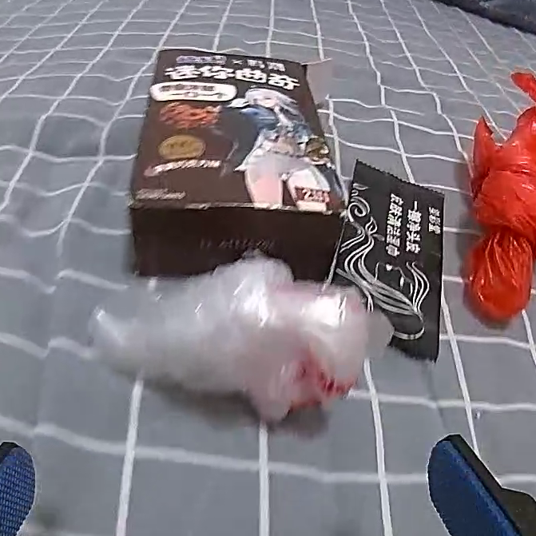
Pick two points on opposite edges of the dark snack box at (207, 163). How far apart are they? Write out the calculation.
Physical size ≈ 8.7 cm
Opposite edges: (136, 161), (334, 167)
Size in pixels = √((334 − 136)² + (167 − 161)²) = 198 px
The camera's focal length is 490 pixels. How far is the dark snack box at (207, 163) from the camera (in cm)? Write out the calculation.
Depth = focal length × physical size / size in pixels = 490 × 8.7 / 198 = 21.5 cm
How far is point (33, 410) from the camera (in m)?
0.176
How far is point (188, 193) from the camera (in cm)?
19.1
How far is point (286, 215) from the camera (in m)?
0.192
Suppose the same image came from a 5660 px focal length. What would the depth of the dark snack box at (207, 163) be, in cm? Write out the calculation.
Depth = focal length × physical size / size in pixels = 5660 × 8.7 / 198 = 248.7 cm
